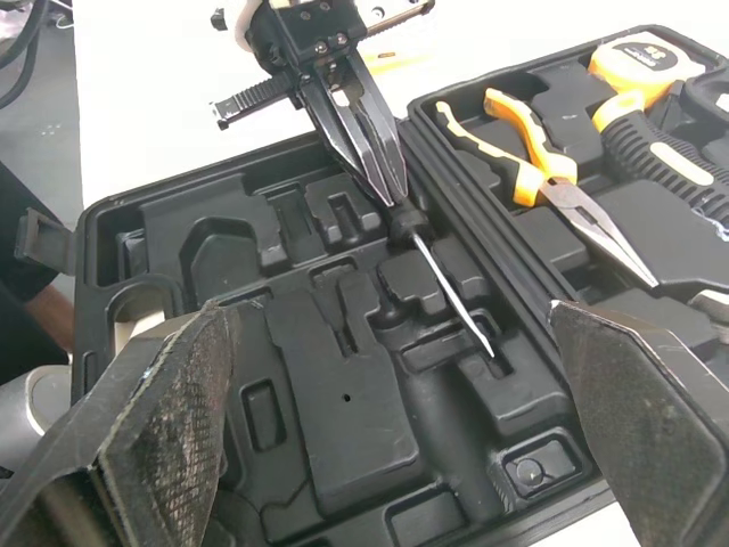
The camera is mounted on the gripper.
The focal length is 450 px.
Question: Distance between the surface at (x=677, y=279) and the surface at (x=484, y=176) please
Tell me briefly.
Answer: Roughly 3.9in in a straight line.

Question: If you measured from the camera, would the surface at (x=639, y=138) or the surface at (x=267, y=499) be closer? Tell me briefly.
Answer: Going with the surface at (x=267, y=499).

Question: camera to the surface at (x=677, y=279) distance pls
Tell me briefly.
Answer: It's 7.2in away.

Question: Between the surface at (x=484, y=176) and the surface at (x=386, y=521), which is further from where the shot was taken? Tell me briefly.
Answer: The surface at (x=484, y=176), it's more distant.

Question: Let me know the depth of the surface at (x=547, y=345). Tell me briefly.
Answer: The surface at (x=547, y=345) sits about 6.8in away.

